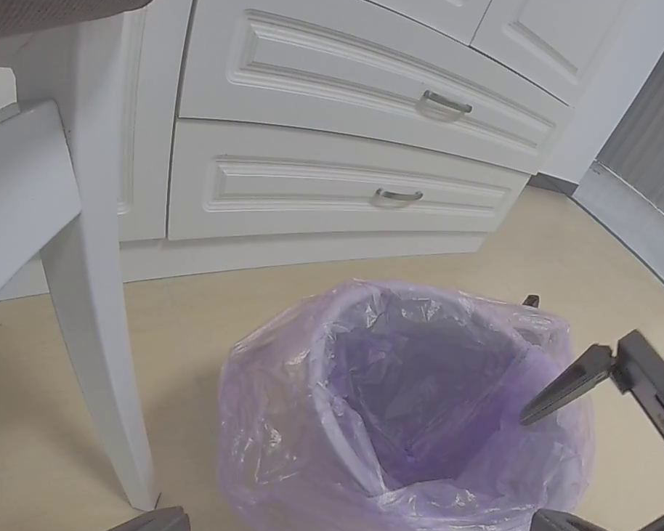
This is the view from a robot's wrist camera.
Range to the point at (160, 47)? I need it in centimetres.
36.8 centimetres.
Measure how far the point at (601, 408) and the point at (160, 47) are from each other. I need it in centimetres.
98.4 centimetres.
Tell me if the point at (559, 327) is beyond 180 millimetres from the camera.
Yep.
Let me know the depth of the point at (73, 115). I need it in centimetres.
10.2 centimetres.
